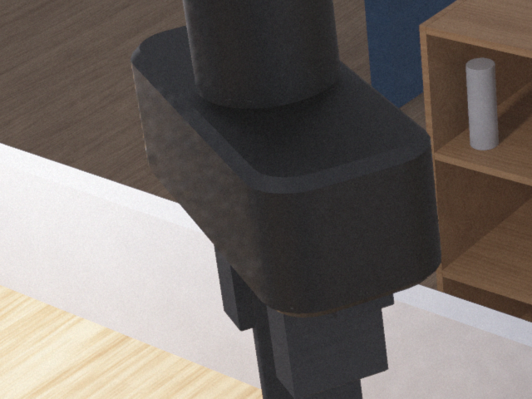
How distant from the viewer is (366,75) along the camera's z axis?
3442 millimetres

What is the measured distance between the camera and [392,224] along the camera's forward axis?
59.0 cm

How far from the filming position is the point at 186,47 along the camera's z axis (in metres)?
0.674

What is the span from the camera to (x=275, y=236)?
58.4 centimetres

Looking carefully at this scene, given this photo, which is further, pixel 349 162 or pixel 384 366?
pixel 384 366

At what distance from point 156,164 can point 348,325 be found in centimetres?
9.3

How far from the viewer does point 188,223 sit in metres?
1.230

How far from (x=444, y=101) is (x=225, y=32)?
1379 millimetres

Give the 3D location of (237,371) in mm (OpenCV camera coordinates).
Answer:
(-18, 110, 1256)

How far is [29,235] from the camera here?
1.342m

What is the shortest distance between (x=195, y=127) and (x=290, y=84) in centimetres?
3.4

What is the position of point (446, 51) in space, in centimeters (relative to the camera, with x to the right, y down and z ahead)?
(17.9, -14.7, 195.1)

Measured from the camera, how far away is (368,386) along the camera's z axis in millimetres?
1177

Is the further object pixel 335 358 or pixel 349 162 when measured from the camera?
pixel 335 358

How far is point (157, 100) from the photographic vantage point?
2.155ft

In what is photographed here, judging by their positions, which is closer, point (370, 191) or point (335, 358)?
point (370, 191)

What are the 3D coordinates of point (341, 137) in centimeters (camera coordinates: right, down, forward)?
(2.3, -1.9, 59.6)

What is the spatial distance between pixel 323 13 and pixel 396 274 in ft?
0.278

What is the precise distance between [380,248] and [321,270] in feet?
0.064

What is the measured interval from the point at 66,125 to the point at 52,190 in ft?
6.897

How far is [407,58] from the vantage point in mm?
3294
